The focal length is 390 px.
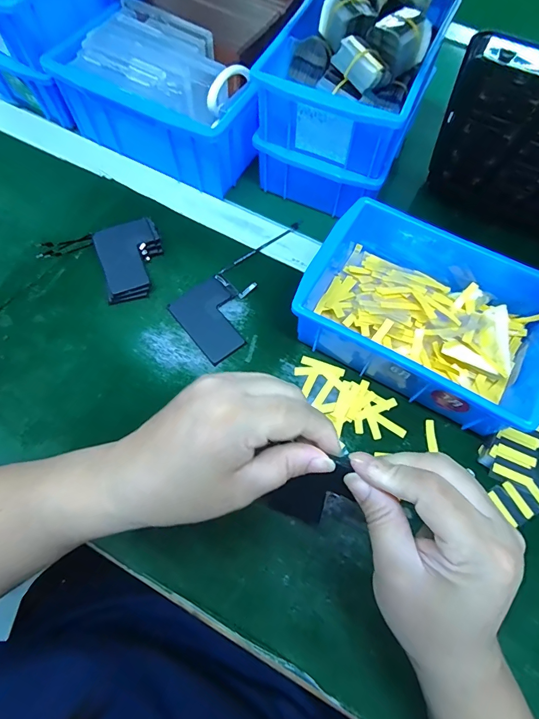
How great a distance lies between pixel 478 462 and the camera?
0.313 metres

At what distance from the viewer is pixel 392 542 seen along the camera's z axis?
187mm

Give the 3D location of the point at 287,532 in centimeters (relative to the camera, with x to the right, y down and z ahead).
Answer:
(1.4, 13.3, 29.2)

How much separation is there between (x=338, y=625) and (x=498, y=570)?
0.155 m

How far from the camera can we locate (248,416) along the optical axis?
17.7 centimetres

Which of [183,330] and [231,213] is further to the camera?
[231,213]

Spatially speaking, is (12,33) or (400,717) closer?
(400,717)

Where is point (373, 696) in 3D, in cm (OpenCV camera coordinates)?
(7.1, 22.8, 25.4)

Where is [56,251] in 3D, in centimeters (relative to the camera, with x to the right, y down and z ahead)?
(-20.6, -10.5, 38.2)

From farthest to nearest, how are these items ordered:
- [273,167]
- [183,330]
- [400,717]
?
[273,167] > [183,330] > [400,717]

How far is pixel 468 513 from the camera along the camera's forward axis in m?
0.168

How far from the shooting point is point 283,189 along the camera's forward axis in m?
0.417

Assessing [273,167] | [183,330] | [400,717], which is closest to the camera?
[400,717]

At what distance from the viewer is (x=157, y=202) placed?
425 millimetres

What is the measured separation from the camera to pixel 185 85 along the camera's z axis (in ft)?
1.323

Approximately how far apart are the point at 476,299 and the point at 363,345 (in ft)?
0.369

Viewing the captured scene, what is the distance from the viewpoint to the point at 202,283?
0.380m

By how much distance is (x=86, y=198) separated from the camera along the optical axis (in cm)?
42.3

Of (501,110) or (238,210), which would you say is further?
(238,210)

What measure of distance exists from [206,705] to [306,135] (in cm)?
43.8

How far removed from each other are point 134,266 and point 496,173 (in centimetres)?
34.6

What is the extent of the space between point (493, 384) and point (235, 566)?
25.9cm

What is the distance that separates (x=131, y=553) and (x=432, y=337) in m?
0.297
